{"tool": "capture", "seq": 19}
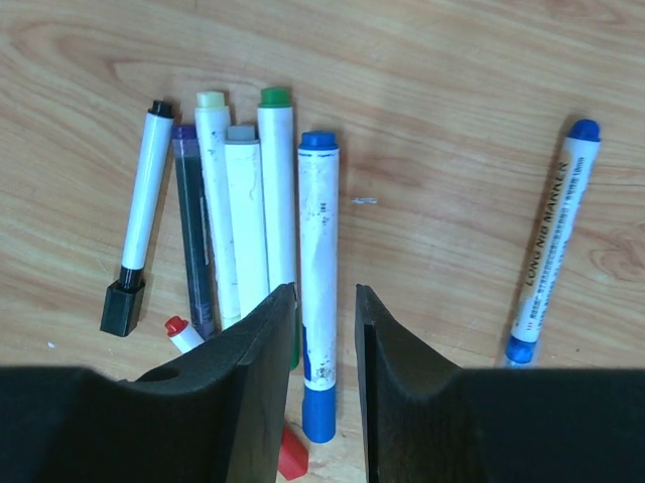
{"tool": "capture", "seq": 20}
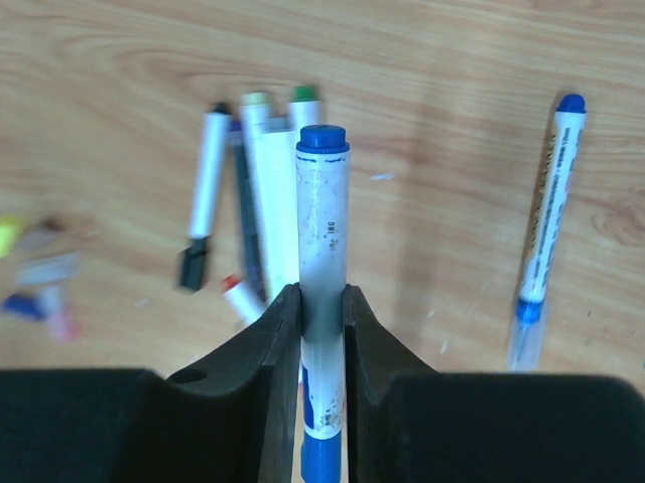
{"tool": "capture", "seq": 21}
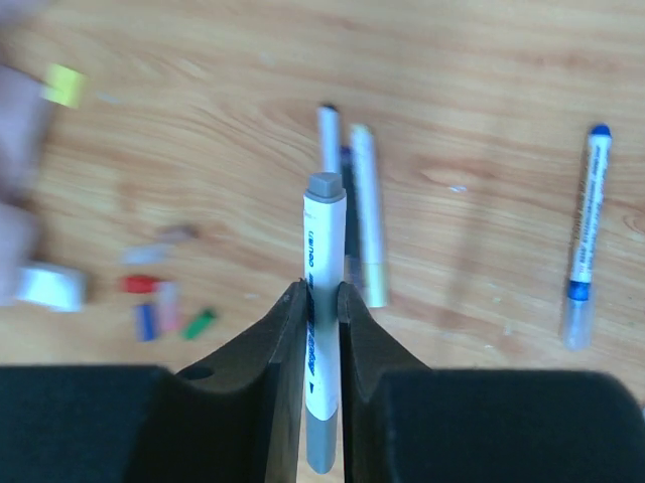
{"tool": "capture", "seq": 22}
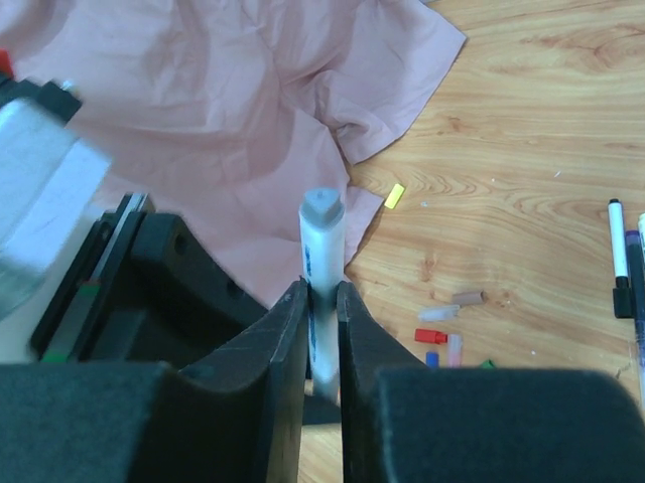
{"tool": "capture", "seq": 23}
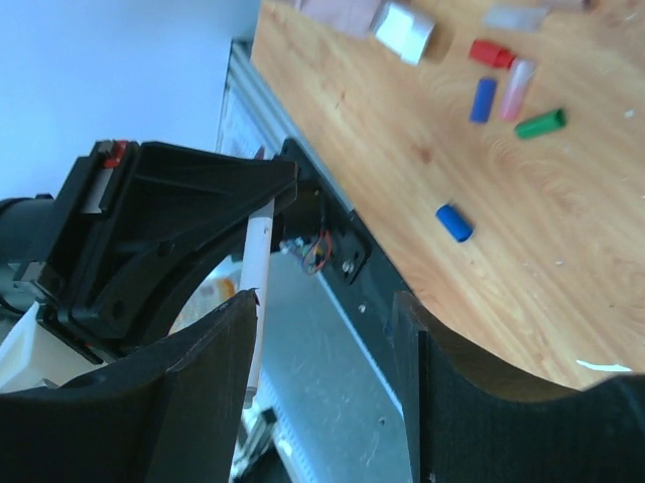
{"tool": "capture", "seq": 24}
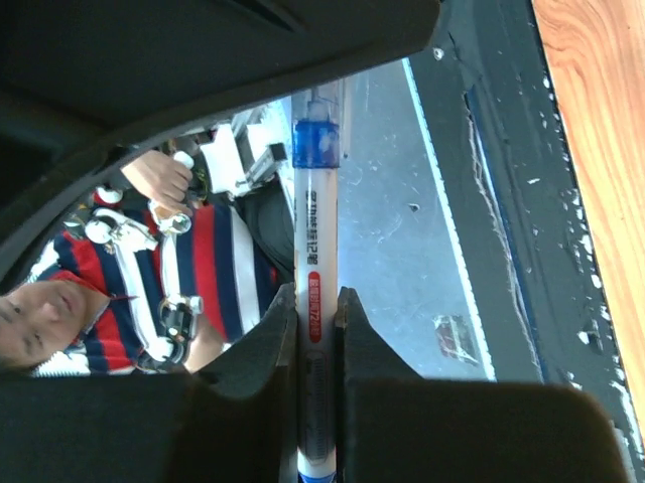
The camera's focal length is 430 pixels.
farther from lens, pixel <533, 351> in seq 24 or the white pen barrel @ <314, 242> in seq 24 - pixel <533, 351> in seq 24
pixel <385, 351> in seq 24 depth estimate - 8.7 centimeters
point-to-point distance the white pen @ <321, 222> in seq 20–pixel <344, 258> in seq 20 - 1.5 centimeters
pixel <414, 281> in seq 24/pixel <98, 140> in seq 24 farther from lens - pixel <414, 281> in seq 24
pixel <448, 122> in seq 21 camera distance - 27.7 centimeters
